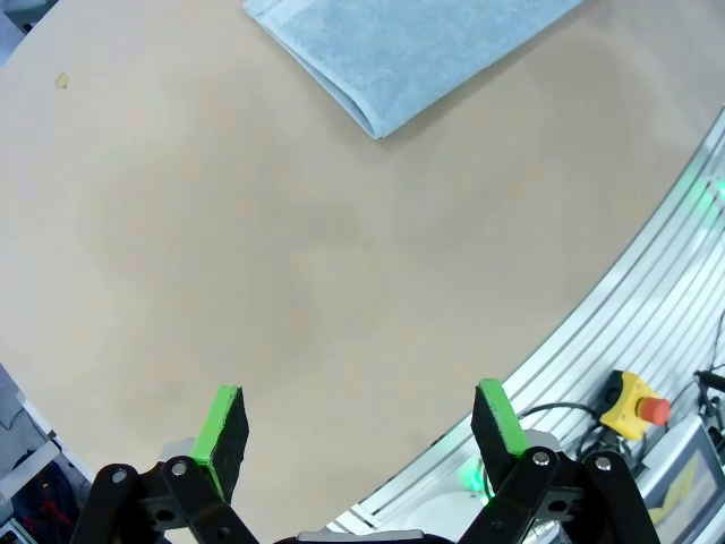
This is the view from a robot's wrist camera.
Would you say the towel located at (397, 51) or pixel (25, 455) is farther from the camera? Reply in plain English.

Checking the towel located at (397, 51) against pixel (25, 455), the farther from the camera turns out to be pixel (25, 455).

When you look at this photo, can you tell me which of the two, pixel (254, 91) or the emergency-stop button located at (633, 401), is positioned farther away from the camera that took it? Reply in plain English.

Of pixel (254, 91) and the emergency-stop button located at (633, 401), the one sitting further away is the emergency-stop button located at (633, 401).

Looking at this photo, what's the depth of pixel (529, 18)? Reply in plain English.

From the lens, pixel (529, 18) is about 321 millimeters away.

